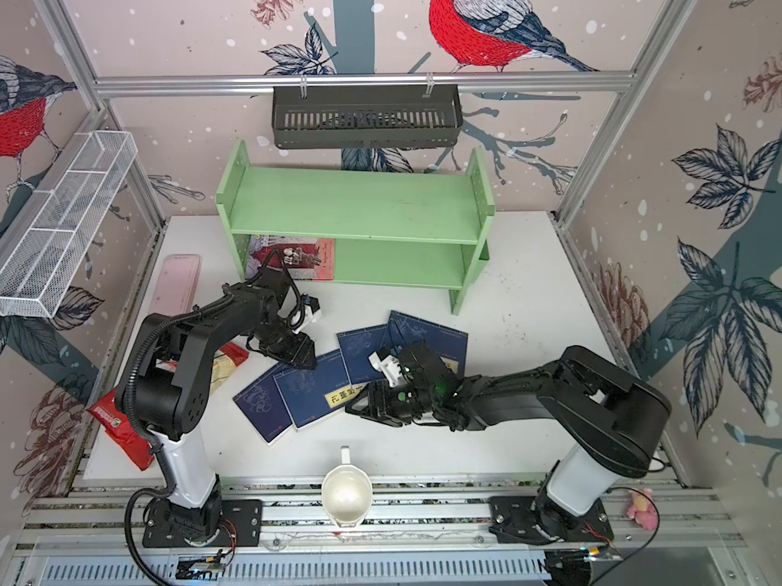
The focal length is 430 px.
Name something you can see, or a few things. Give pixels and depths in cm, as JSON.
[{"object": "pink small toy", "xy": [641, 508], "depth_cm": 73.8}, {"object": "black hanging slotted basket", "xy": [304, 115], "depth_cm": 95.3}, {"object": "white wire mesh tray", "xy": [45, 254], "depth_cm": 74.4}, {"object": "aluminium mounting rail", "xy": [643, 519], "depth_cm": 72.9}, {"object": "white ceramic pitcher", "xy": [347, 489], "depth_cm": 76.6}]
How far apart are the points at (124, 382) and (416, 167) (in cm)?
89.1
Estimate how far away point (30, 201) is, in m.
0.759
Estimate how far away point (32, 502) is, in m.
0.771
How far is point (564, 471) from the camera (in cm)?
59.0
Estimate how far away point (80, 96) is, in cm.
92.9
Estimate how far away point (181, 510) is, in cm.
63.2
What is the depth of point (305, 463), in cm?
82.1
